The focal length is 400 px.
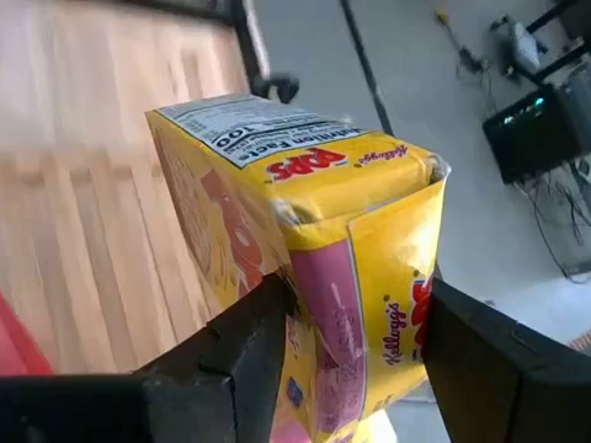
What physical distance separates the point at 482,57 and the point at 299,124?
353.2 cm

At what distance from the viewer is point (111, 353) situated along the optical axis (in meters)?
0.252

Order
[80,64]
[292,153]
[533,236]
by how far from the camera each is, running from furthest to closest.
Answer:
1. [533,236]
2. [80,64]
3. [292,153]

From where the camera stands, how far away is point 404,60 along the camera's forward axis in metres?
2.454

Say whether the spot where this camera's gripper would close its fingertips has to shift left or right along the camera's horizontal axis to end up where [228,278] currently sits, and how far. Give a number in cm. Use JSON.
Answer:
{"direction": "left", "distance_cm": 3.9}

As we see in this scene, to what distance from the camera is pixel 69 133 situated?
450mm

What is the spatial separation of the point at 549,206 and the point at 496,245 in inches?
29.66

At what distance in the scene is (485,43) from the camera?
3.195 m

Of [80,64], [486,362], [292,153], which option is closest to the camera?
[486,362]

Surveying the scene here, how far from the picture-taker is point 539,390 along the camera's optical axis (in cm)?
5.3

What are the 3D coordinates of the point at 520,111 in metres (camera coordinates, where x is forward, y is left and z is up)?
(2.553, -1.490, 0.731)

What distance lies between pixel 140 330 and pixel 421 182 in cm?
23.6

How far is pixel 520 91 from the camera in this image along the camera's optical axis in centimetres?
322.1

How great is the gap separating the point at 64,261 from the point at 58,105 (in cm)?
27.8

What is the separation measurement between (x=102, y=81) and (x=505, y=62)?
3636mm

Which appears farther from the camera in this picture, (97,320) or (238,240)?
(97,320)

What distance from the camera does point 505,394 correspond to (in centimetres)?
6.1

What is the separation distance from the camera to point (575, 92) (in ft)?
7.810

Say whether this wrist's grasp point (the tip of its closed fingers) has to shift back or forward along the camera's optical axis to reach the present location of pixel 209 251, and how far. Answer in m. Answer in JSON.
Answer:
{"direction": "forward", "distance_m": 0.036}

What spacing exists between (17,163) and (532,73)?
3.940 meters

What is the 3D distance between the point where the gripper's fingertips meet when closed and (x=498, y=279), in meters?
2.371

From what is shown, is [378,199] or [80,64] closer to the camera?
[378,199]

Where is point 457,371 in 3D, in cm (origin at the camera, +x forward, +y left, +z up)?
(7.7, -3.2, -3.0)

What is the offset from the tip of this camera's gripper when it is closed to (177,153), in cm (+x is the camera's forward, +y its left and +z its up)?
(2.6, 5.5, 4.2)

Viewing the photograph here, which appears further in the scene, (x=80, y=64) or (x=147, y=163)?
(x=80, y=64)

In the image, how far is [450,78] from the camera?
8.792 feet

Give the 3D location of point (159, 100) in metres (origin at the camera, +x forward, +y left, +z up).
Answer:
(0.521, 0.174, 0.156)
